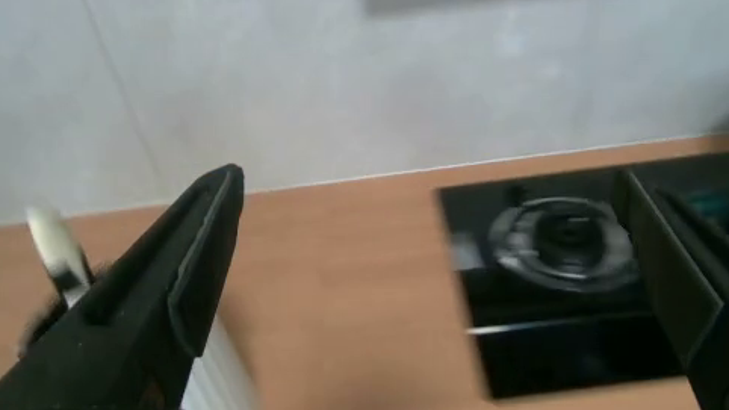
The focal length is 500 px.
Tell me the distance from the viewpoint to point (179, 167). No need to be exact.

94cm

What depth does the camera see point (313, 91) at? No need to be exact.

85cm

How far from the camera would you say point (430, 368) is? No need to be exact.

57cm

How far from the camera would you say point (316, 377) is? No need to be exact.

58cm

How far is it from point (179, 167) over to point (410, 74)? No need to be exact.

46cm

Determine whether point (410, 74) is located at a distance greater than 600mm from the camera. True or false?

true

